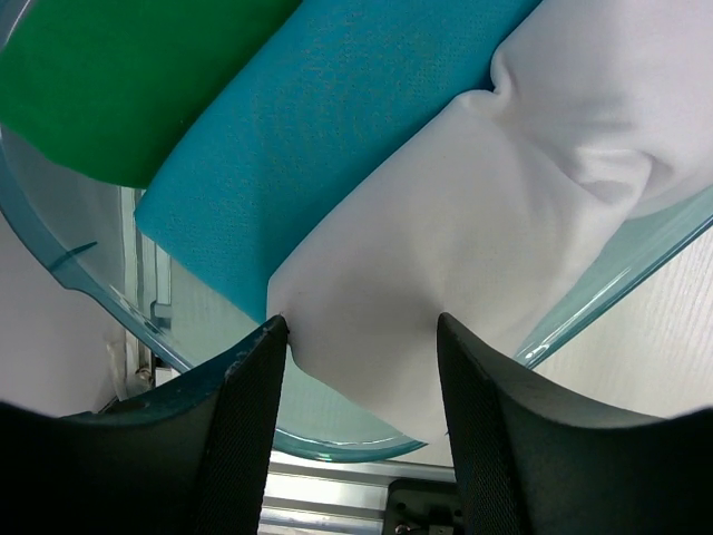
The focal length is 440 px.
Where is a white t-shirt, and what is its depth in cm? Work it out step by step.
Location: (501, 212)
Edges: (438, 114), (588, 267)
Size in the image = √((588 - 438)² + (267 - 114)²) = 214 px
True size ≈ 7.2 cm
Depth = focal length × true size / size in the image = 440 × 7.2 / 214 = 14.8 cm
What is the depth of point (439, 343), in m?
0.148
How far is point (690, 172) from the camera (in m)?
0.138
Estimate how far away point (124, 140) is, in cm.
15.7
